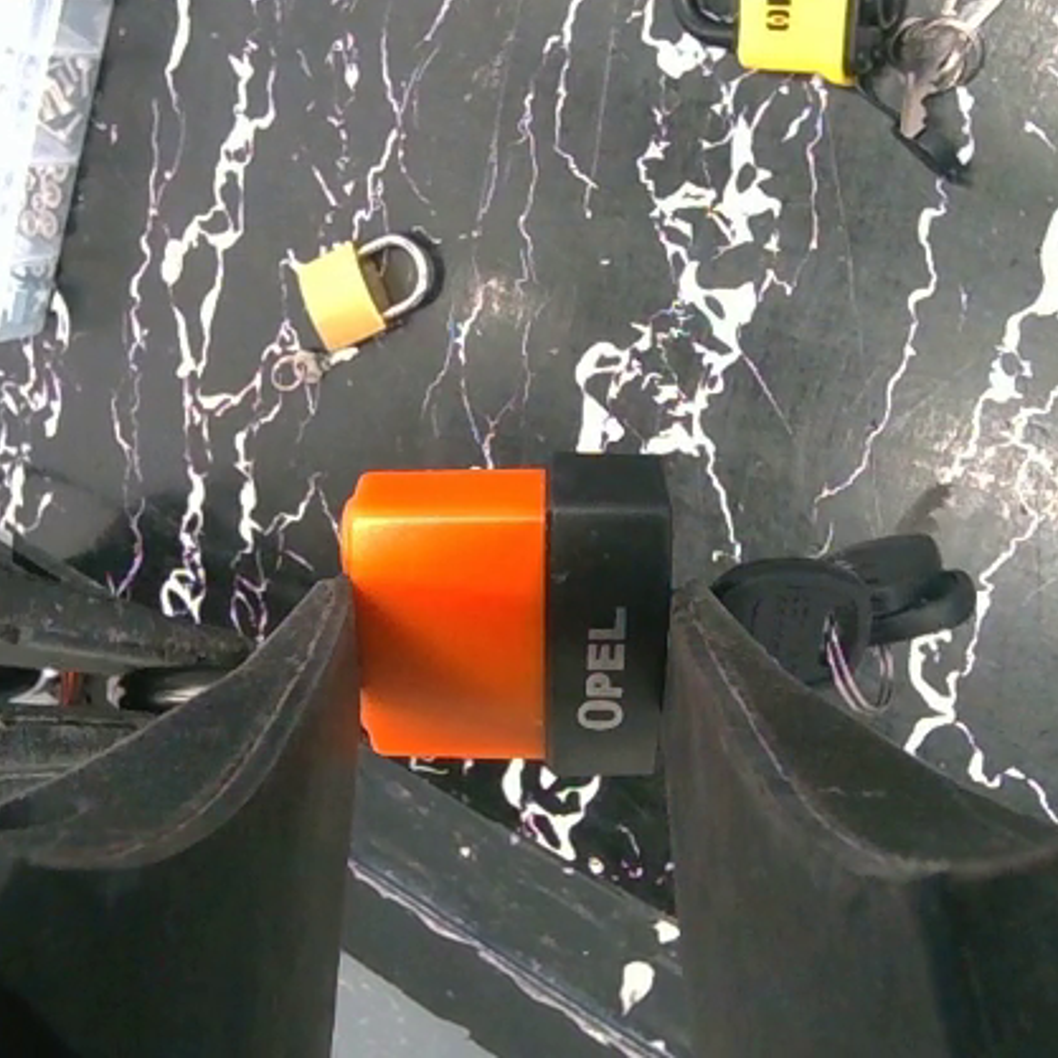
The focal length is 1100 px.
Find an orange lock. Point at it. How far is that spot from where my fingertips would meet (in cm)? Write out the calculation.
Where the fingertips would meet: pixel (473, 591), depth ≈ 14.9 cm
Orange lock: pixel (503, 561), depth ≈ 13.9 cm
Ahead = object depth - fingertip depth = 13.9 - 14.9 = -1.0 cm
Right of the fingertips ≈ 0.4 cm
Down from the fingertips ≈ -0.5 cm
Distance = √(ahead² + right² + down²) = √((-1.0)² + 0.4² + (-0.5)²) = 1.2 cm
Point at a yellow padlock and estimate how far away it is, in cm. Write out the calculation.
Pixel: (338, 282)
Edge pixels: (350, 245), (387, 326)
Apparent size = √((387 - 350)² + (326 - 245)²) = 89 px
Physical size ≈ 3.4 cm
Depth = focal length × physical size / apparent size = 1100 × 3.4 / 89 = 42.0 cm
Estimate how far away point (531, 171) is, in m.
0.391
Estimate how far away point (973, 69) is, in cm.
31.1
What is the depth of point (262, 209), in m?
0.459
